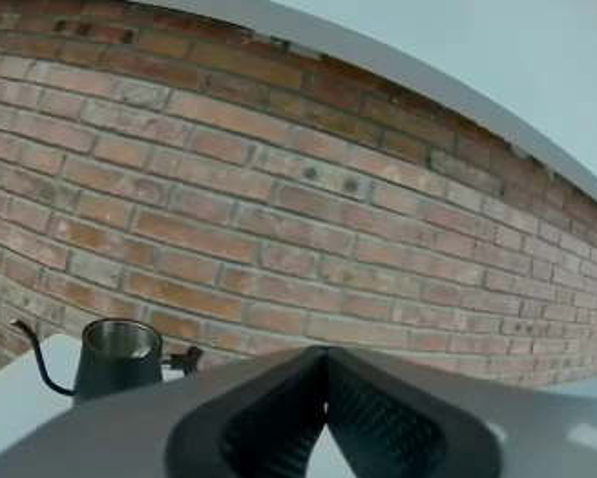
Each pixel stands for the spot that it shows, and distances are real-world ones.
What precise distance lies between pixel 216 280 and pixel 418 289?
41.7 centimetres

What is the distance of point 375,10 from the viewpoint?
0.357m

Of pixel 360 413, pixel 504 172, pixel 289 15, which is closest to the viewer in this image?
pixel 360 413

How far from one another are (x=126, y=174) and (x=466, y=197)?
70.8cm

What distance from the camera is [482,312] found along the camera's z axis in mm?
596

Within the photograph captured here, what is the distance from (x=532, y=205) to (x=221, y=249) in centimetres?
78.1

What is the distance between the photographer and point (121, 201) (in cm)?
46.5

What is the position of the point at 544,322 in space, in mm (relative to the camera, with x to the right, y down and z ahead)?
(739, 270, 639)

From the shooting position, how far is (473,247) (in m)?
0.574

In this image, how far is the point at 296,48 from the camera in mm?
477

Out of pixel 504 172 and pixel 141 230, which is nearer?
pixel 141 230

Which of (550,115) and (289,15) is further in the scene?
(550,115)

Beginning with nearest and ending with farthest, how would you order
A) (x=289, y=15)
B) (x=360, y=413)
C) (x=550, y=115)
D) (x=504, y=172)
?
(x=360, y=413)
(x=289, y=15)
(x=550, y=115)
(x=504, y=172)

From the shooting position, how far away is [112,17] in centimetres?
41.7

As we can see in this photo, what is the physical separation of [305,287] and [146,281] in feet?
0.977

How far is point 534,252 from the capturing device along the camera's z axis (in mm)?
606

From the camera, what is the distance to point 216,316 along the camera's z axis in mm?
509

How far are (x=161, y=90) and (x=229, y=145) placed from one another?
6.78 inches

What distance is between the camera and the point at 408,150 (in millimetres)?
530

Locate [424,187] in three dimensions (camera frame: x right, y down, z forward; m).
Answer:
(0.267, -0.110, 0.542)

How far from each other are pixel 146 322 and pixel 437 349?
627 mm

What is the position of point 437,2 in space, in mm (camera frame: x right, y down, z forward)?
(250, -440, 369)

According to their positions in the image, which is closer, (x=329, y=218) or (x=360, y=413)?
(x=360, y=413)
